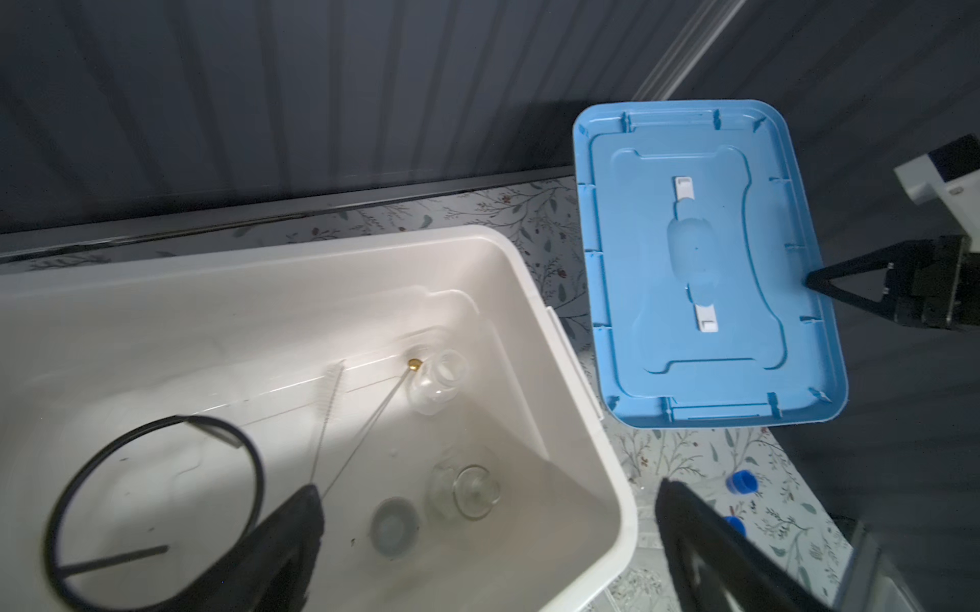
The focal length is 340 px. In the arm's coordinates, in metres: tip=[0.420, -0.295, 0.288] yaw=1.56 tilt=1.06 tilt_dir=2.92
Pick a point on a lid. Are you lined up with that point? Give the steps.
Lid: at (719, 345)
Where the gripper would land if lowered vertically: (381, 527)
Offset right in the image ≈ 0.296 m
Offset up in the image ≈ 0.147 m
Image right, in the arm's axes = (cos(yaw), sin(yaw)) = (cos(1.56), sin(1.56)) = (0.011, 1.000)
Image up, in the arm's axes = (-sin(yaw), cos(yaw)) = (-1.000, 0.011)
Move = offset right * image right + offset up * image up = 0.296 * (0.011, 1.000) + 0.147 * (-1.000, 0.011) = (-0.144, 0.298) m
Target = tip + move = (0.420, -0.295) + (-0.144, 0.298) = (0.276, 0.003) m
Distance to move = sqrt((-0.144)^2 + 0.298^2) = 0.331 m
Lined up (within 0.02 m)? 0.331 >= 0.02, so no
